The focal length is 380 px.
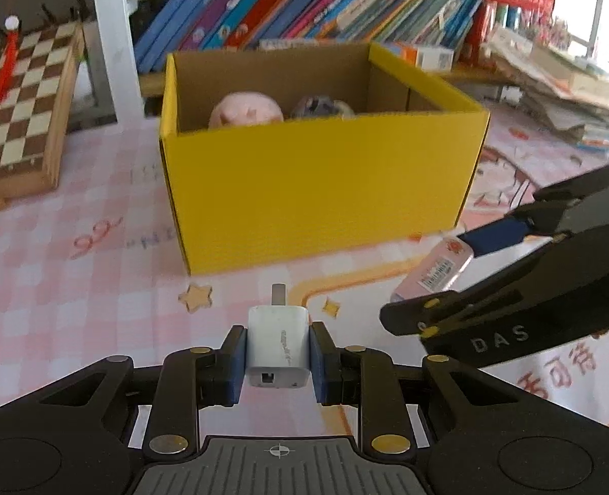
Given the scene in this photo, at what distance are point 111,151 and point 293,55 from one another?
0.25 metres

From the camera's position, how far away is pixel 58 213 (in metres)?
0.33

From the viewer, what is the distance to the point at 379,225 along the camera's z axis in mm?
301

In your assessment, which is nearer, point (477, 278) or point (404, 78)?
point (477, 278)

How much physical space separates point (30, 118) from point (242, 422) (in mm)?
401

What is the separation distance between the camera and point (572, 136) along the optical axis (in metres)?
0.52

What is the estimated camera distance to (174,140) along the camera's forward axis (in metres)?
0.20

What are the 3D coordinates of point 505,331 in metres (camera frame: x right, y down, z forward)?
(0.067, 0.028, 0.111)

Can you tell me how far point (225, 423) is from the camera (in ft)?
0.66

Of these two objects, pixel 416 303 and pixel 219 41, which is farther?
pixel 219 41

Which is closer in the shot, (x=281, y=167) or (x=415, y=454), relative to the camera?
(x=415, y=454)

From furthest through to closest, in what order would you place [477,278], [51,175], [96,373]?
[51,175], [477,278], [96,373]

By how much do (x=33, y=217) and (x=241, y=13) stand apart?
1.380 feet

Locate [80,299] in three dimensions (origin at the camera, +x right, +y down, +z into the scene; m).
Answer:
(-0.174, 0.041, 0.257)

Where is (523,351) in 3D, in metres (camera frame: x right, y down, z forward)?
(0.074, 0.035, 0.109)

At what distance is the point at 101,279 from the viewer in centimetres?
27.4

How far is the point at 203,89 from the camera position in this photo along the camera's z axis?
381 mm

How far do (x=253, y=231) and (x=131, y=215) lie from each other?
0.472 ft

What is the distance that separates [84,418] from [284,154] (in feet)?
0.64

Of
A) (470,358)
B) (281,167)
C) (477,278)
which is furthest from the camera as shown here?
(477,278)

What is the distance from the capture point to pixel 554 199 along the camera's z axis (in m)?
0.19

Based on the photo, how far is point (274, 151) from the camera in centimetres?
22.6

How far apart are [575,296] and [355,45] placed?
392mm
